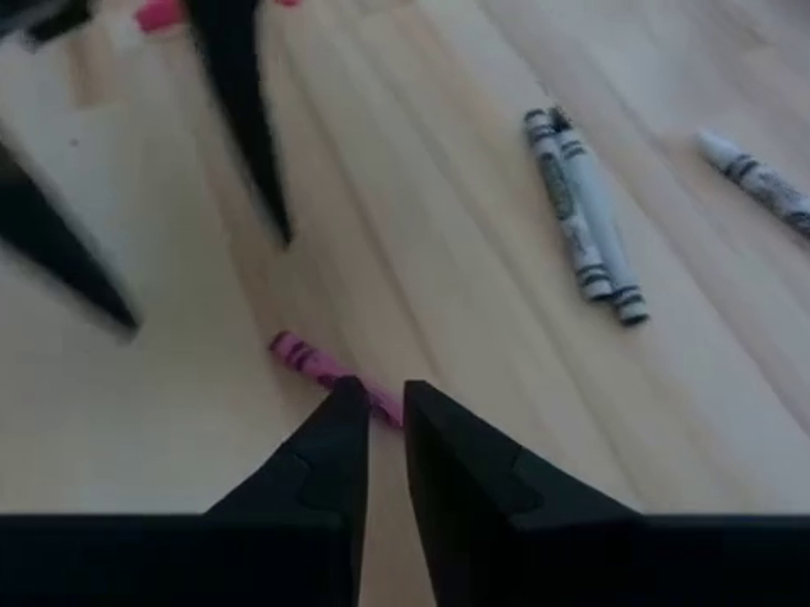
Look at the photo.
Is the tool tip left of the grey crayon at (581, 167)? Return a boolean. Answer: true
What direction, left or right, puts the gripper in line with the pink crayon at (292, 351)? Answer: left
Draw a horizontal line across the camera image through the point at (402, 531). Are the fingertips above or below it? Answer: above
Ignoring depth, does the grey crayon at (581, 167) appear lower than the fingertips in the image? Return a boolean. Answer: false
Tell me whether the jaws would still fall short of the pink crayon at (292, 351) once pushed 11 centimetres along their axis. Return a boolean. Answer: false
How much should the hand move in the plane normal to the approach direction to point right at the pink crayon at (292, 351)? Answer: 2.6 centimetres left, then 2.3 centimetres down
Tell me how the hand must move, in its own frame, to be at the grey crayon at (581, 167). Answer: 7.7 centimetres right, then 3.3 centimetres up, then 11.0 centimetres forward
